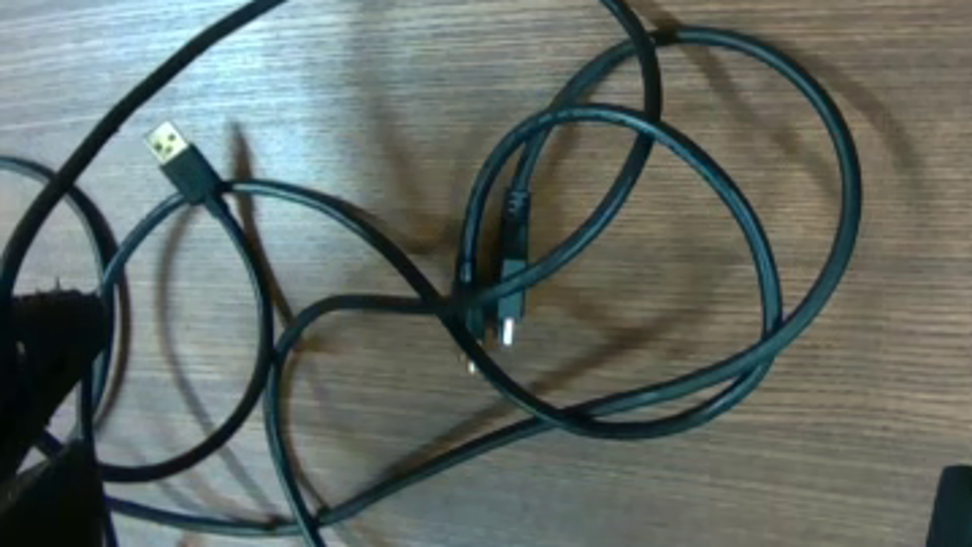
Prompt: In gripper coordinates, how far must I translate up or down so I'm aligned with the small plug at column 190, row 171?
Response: 2.5 in down

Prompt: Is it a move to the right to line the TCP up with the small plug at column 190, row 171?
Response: nope

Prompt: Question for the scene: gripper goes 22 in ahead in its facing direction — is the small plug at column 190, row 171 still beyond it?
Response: nope

